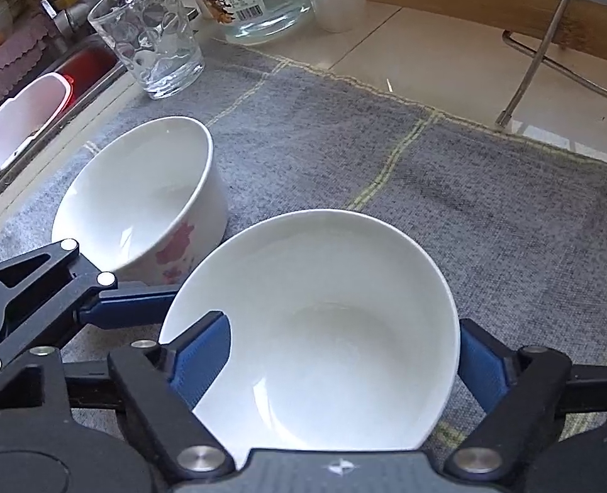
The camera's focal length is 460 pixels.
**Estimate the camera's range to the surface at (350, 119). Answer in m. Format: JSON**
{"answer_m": 0.289}

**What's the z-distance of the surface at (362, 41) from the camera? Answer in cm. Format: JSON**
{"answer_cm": 34.6}

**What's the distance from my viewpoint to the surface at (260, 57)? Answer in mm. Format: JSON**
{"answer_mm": 373}

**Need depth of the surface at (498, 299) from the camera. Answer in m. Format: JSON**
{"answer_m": 0.195}

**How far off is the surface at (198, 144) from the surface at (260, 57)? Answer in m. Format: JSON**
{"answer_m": 0.157}

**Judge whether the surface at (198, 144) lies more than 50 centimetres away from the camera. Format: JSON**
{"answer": false}

